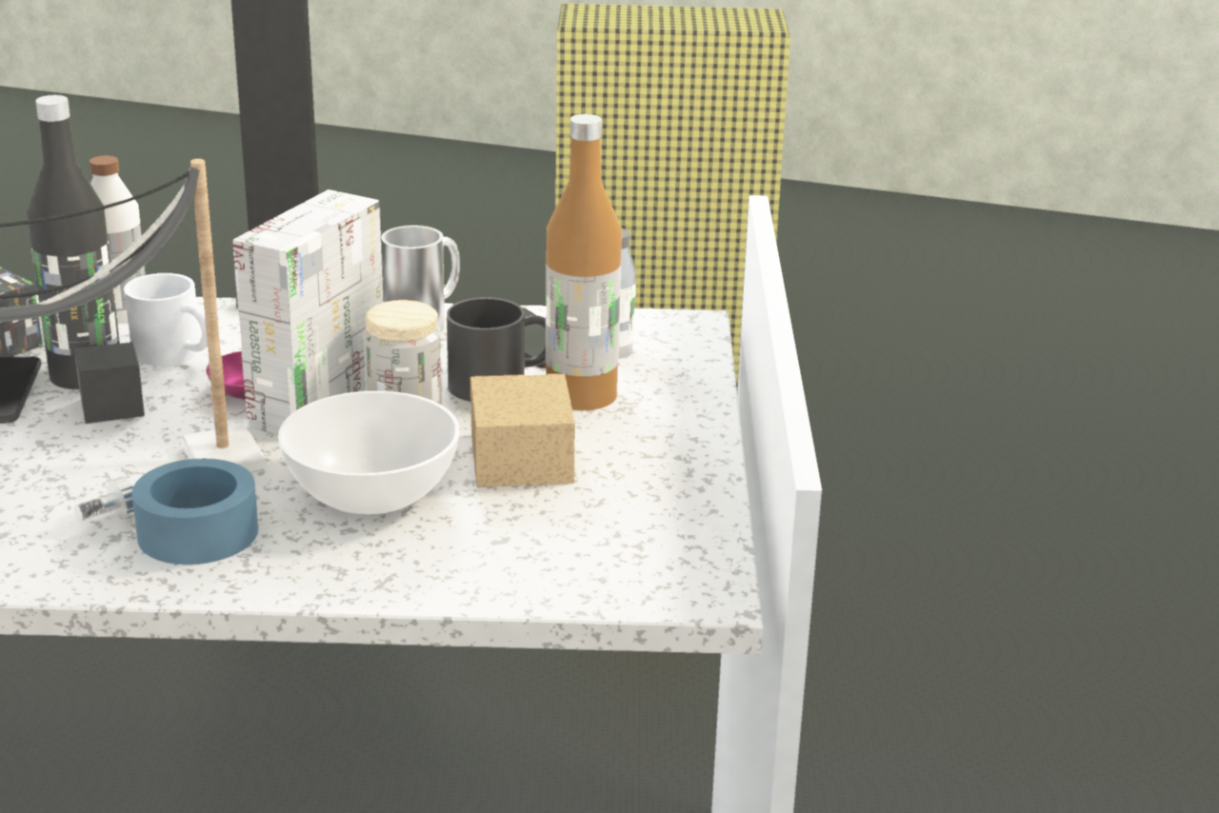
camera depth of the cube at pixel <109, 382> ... 5.8 ft
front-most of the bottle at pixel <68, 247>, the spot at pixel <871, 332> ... the bottle at pixel <68, 247>
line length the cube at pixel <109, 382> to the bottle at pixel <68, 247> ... 0.5 ft
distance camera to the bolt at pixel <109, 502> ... 5.2 ft
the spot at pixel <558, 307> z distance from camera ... 5.8 ft
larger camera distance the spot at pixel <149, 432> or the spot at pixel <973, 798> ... the spot at pixel <973, 798>
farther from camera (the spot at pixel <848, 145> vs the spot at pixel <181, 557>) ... the spot at pixel <848, 145>
